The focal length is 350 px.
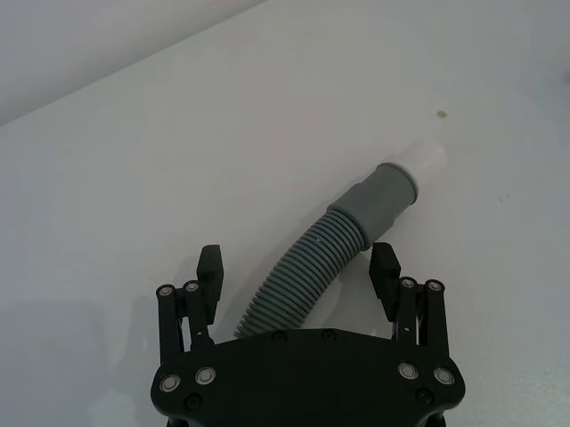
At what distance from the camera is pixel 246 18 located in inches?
12.22

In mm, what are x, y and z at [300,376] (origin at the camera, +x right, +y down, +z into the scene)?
(5, 49, 105)

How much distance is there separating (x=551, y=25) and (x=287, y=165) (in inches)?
10.68

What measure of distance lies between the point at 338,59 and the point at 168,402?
0.852 feet

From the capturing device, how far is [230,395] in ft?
0.330

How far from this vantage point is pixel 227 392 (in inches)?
3.99

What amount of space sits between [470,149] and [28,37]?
0.321 metres

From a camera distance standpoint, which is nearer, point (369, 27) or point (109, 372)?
point (109, 372)

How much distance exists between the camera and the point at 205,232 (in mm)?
220

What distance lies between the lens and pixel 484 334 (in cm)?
16.8

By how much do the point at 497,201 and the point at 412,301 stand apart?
0.341 ft

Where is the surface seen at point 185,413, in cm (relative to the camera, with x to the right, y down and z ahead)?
(-2.7, 5.5, 9.6)

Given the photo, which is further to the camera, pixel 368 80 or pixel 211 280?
pixel 368 80

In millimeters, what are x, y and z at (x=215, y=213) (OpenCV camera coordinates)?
(-44, -1, 224)

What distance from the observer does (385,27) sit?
0.960ft

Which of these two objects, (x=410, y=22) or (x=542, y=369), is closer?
(x=542, y=369)

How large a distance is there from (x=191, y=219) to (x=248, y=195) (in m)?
0.040

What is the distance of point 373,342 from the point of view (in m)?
0.115

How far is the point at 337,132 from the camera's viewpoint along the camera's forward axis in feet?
0.792

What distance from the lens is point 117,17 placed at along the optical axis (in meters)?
0.282

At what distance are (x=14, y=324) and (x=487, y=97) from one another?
0.341 meters
